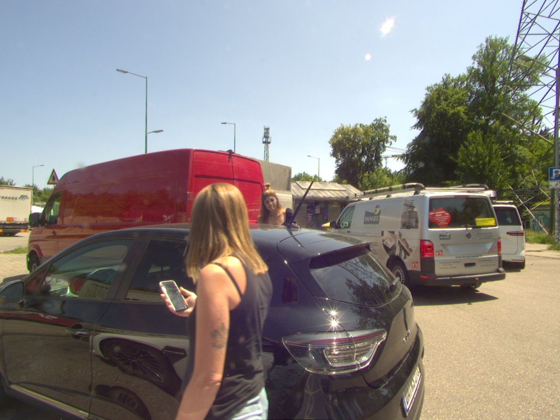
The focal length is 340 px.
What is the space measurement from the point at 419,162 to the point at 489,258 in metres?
46.9

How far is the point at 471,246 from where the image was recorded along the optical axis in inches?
239

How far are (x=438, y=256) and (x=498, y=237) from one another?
4.34ft

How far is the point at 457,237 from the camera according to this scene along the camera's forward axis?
5940mm

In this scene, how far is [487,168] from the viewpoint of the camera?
30.5 metres

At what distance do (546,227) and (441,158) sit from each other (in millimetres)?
17322

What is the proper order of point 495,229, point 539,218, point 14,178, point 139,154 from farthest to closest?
point 14,178 > point 539,218 > point 495,229 > point 139,154

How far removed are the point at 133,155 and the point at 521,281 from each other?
28.7ft

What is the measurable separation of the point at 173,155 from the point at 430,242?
4.45 m

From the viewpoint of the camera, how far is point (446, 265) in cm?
590

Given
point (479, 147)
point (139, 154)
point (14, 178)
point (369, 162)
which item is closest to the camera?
point (139, 154)

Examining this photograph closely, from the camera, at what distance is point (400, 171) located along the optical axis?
5493 centimetres

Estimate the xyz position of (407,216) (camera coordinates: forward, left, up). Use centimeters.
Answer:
(656, -248, -11)

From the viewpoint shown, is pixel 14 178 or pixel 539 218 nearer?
pixel 539 218

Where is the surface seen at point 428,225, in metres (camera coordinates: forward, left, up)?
(5.97, -2.63, -0.27)

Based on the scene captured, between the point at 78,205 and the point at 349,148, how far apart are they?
190 ft

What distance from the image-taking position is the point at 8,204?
28.6 m

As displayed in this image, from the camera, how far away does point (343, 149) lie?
6191 centimetres

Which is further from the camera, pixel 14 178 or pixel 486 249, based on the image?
pixel 14 178

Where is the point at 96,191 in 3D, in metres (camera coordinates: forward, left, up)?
(6.59, 3.43, 0.33)

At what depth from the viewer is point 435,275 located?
578 cm

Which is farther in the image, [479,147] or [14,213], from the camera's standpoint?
[479,147]

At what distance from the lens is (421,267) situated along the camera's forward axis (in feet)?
19.9
